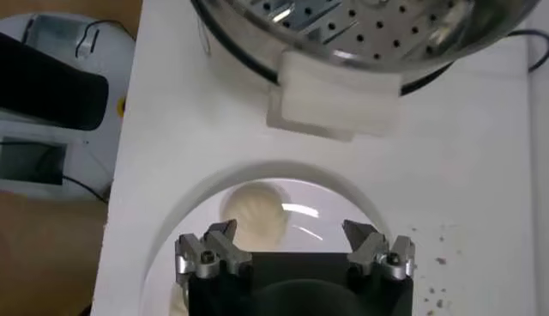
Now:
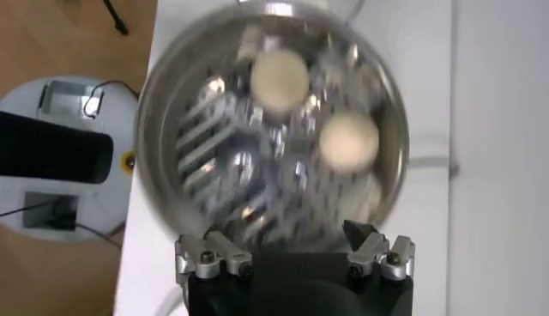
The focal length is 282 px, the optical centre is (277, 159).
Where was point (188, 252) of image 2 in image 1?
on the gripper
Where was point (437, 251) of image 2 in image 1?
[519, 162]
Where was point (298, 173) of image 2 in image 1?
out of view
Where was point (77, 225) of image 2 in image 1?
[64, 177]
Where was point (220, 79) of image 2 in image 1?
out of view
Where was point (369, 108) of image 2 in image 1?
out of view
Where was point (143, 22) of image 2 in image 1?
out of view
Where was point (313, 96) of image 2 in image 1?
out of view
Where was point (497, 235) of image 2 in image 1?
out of view
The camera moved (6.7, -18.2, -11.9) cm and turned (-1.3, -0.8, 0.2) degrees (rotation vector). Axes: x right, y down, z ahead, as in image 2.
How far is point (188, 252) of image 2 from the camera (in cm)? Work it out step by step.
Same point in image 1: it moves with the camera, so can't triangulate
Depth by eye ≈ 15.6 cm
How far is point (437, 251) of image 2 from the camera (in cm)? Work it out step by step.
Same point in image 1: (519, 162)
Lens distortion: small
Corrected for the turn = (519, 162) rotated by (1.3, 0.8, -0.2) degrees = (526, 155)
Parallax in y = 155 − 251 = -96 px
Pixels from centre = 155 − 159 = -4 px
Depth = (focal length × move down − pixels from centre × move ahead) / parallax = (282 × (-18.2) − (-4) × (-11.9)) / (-96) = (-5132.4 − 47.6) / (-96) = -5180 / (-96) = 54.0 cm
